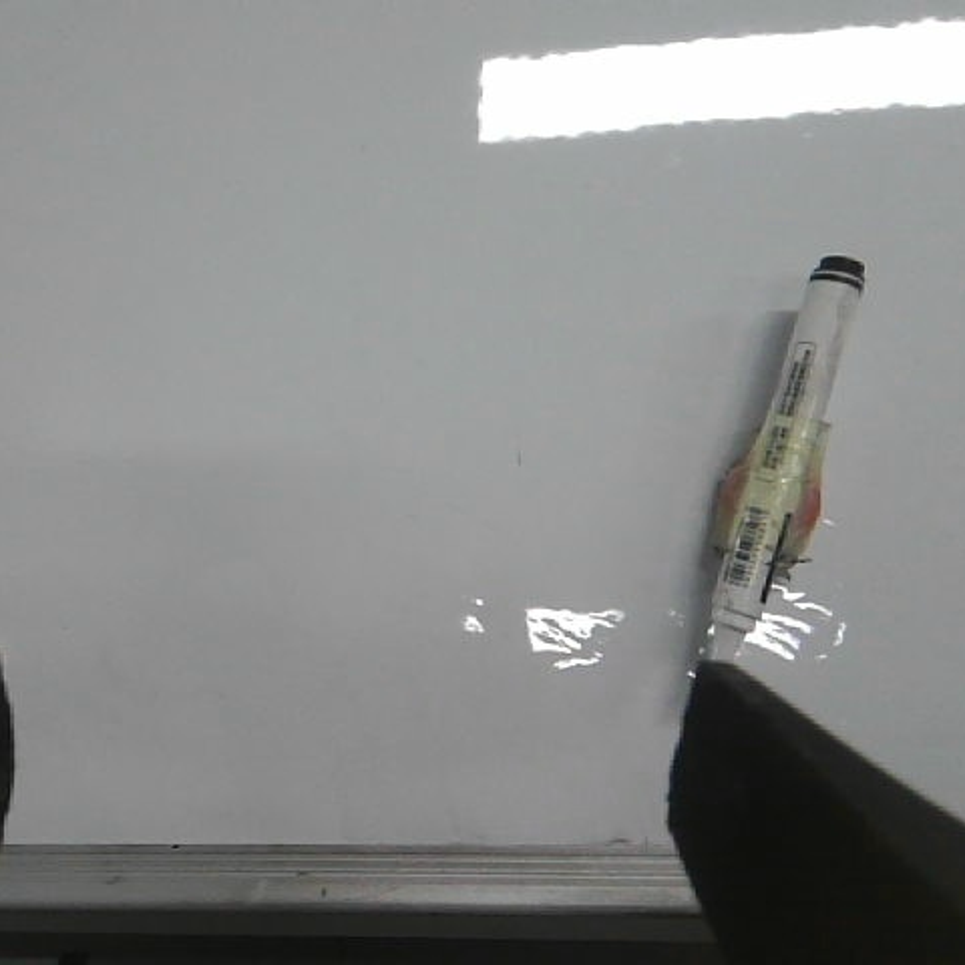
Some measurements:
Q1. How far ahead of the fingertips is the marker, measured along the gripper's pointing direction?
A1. ~17.3 centimetres

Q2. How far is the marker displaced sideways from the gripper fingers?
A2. right: 12.8 centimetres

